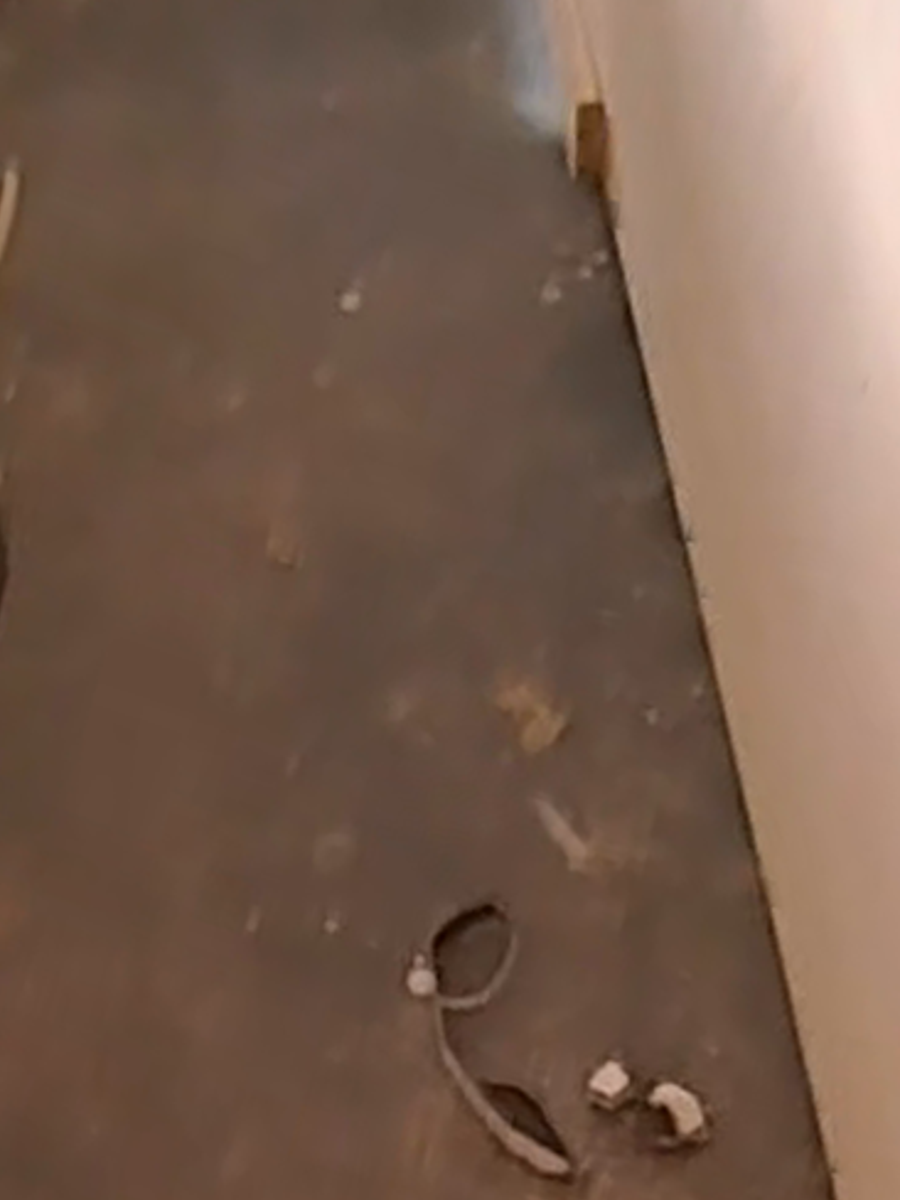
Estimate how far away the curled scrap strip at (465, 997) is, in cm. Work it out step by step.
Opposite edges: (480, 900), (555, 1186)
Actual span: about 13.3 cm
Apparent span = sqrt((555 - 480)^2 + (1186 - 900)^2) = 296 px
Focal length: about 1940 px
Depth = focal length * actual span / apparent span = 1940 * 13.3 / 296 = 87.2 cm
